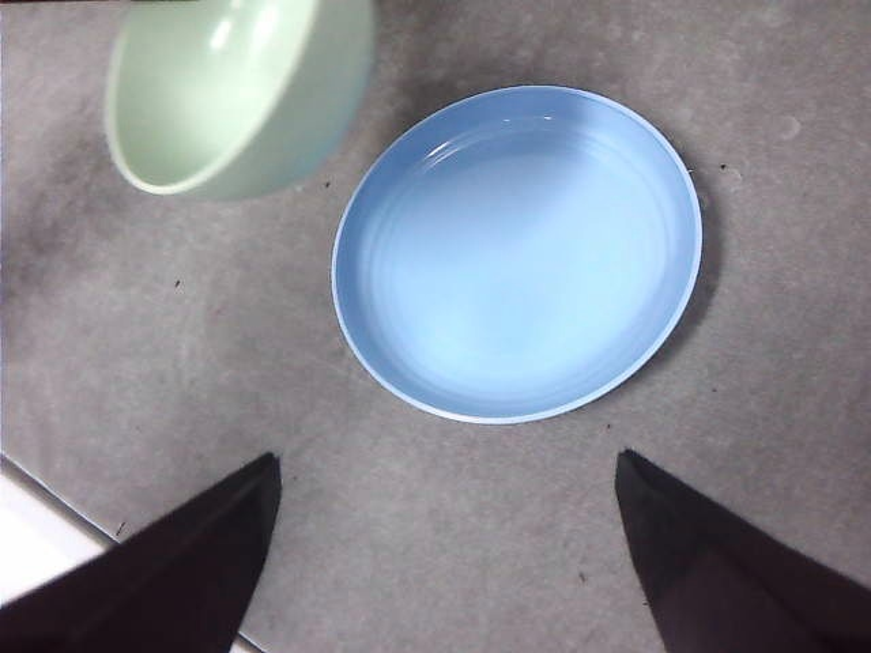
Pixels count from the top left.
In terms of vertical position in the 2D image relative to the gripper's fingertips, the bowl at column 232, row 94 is further up.
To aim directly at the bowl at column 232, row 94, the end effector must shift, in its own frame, up.
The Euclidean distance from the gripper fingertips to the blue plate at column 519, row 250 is 242 millimetres.
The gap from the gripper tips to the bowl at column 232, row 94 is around 283 millimetres.
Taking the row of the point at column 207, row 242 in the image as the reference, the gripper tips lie below it.
